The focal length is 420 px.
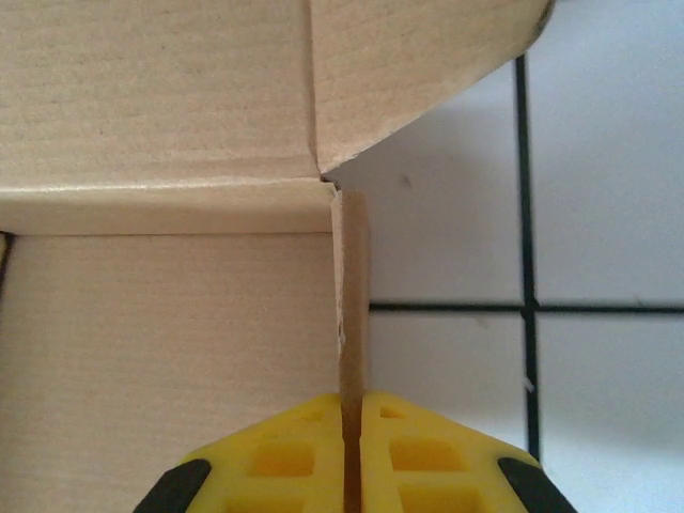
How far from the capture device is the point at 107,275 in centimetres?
15.1

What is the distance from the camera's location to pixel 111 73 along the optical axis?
0.093m

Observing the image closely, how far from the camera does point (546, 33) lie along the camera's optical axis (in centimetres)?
13.3

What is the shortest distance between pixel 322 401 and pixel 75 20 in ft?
0.328

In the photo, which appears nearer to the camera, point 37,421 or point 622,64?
point 622,64

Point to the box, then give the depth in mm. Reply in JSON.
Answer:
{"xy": [160, 107], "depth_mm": 91}

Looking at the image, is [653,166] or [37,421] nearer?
[653,166]

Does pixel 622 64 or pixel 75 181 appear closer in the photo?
pixel 75 181

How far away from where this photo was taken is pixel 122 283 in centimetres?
14.9

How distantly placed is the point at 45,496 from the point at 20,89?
0.136 meters

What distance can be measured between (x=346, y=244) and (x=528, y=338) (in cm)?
6.9

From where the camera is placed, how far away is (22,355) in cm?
15.5

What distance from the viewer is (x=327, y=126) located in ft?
0.268

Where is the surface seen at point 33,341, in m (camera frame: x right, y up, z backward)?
(-0.114, -0.030, -0.155)

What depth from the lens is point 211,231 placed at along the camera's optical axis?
0.139 m

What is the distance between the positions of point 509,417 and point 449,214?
64mm

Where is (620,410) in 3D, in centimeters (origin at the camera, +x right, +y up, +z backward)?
(7.7, -4.2, -11.6)

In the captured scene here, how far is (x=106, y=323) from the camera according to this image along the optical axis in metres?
0.149
